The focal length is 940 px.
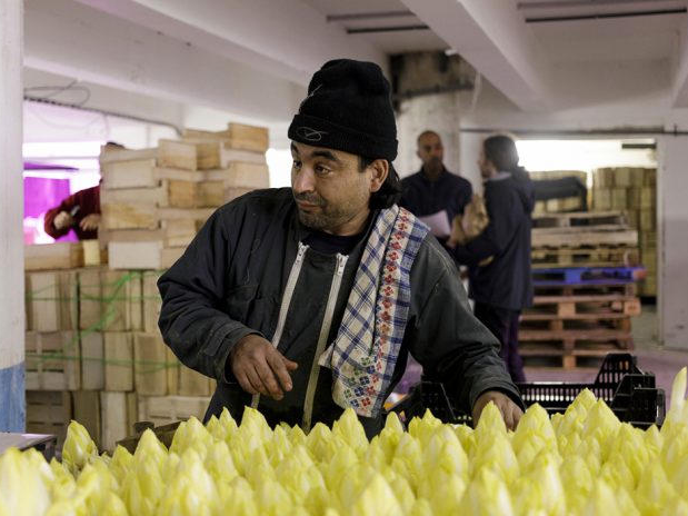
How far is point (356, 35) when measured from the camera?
1058 cm

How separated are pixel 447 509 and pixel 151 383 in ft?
16.2

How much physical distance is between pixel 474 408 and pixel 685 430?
2.33 feet

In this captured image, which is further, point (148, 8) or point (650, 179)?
point (650, 179)

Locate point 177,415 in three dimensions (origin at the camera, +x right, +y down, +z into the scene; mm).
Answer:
(-1076, 1015, 6070)

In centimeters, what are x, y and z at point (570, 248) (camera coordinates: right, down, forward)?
(248, -10, 1035)

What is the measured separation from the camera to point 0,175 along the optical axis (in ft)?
13.0

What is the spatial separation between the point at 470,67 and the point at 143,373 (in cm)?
666

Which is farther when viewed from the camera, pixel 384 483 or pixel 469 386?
pixel 469 386

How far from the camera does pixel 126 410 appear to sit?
246 inches

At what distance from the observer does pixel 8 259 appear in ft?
13.3

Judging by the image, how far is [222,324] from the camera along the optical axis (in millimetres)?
2395

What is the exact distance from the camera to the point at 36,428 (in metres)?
6.42

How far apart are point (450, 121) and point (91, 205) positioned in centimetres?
501

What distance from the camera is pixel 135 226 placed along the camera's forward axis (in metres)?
6.23

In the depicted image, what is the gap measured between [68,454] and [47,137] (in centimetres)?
1290

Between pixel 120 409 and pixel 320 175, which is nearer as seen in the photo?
pixel 320 175

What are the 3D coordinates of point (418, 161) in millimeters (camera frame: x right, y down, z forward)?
(904, -1167, 11448)

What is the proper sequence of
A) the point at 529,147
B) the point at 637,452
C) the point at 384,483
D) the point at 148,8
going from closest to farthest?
the point at 384,483 < the point at 637,452 < the point at 148,8 < the point at 529,147

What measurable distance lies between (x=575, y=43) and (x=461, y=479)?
11047mm

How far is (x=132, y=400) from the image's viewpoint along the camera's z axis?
20.5 ft

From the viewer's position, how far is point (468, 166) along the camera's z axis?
12.6 m

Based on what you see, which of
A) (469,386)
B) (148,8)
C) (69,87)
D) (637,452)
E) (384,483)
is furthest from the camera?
(69,87)
